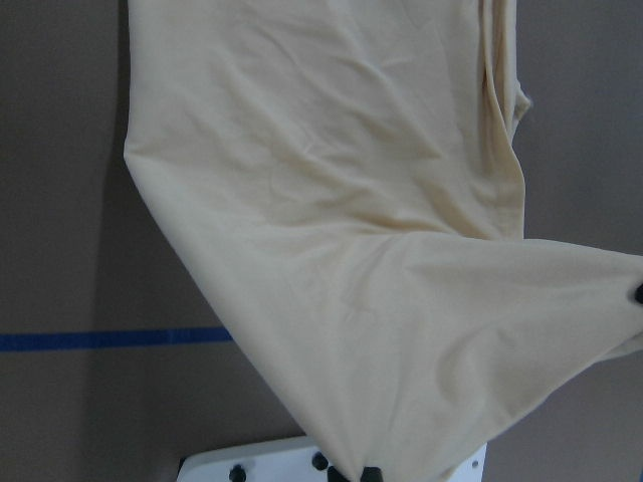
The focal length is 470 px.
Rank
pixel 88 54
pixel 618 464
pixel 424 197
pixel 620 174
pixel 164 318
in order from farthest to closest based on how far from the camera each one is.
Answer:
pixel 618 464 > pixel 620 174 > pixel 424 197 > pixel 164 318 > pixel 88 54

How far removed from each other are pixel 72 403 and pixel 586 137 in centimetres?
46.8

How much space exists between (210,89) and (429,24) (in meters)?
0.172

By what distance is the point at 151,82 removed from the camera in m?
0.270

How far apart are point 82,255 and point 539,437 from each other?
17.47 inches

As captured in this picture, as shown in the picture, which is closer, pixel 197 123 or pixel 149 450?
pixel 197 123

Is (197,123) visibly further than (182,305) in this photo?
No

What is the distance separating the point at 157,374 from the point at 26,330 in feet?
0.263

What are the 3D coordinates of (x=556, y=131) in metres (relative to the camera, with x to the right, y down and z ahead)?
(0.208, -0.100, 0.415)

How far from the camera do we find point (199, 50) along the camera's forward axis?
27.9cm

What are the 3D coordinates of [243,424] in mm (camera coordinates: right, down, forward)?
(-56, 130, 337)

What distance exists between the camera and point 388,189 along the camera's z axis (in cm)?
34.7

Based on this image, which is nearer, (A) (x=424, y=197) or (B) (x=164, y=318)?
(B) (x=164, y=318)

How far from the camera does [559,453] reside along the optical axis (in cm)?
48.1

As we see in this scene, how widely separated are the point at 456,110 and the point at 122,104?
24.2 cm

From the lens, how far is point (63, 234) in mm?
271

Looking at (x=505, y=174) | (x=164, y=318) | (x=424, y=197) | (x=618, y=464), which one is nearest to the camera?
(x=164, y=318)

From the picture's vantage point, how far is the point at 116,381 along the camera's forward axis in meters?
0.294

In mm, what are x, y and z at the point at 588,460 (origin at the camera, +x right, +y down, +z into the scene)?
(290, 236, 506)

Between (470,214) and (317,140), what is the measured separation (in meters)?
0.145

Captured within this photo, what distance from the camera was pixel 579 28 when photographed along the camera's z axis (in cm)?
40.6

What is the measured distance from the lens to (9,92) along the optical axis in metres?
0.249

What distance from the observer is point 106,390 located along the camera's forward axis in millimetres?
293
